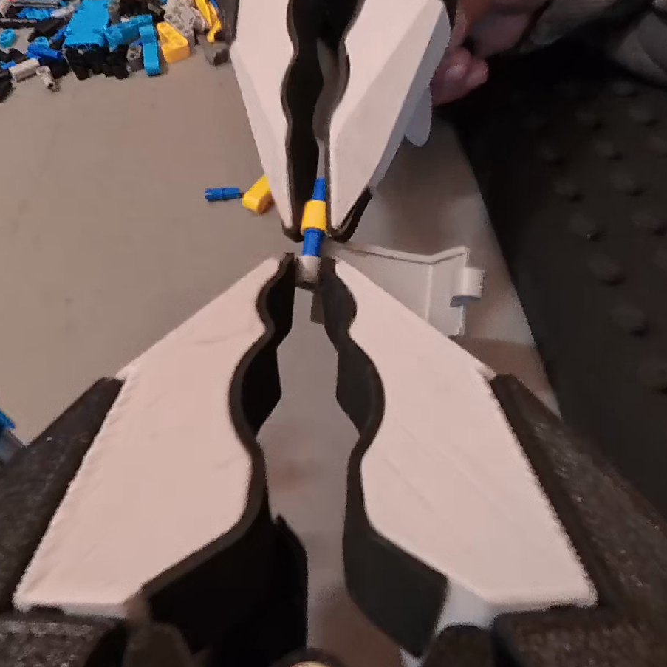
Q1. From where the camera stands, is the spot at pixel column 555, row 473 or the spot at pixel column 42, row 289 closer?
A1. spot at pixel column 555, row 473

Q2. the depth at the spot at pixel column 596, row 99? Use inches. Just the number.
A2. 10.6

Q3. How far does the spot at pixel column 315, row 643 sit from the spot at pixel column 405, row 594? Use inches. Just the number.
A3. 4.1

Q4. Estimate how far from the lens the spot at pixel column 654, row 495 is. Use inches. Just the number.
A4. 6.5

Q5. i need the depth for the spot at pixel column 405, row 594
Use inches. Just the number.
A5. 2.8

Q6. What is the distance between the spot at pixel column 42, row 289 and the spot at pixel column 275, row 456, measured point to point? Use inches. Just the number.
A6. 4.9

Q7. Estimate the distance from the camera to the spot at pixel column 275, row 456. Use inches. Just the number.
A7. 7.6

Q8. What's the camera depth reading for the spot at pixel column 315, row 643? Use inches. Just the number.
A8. 6.4

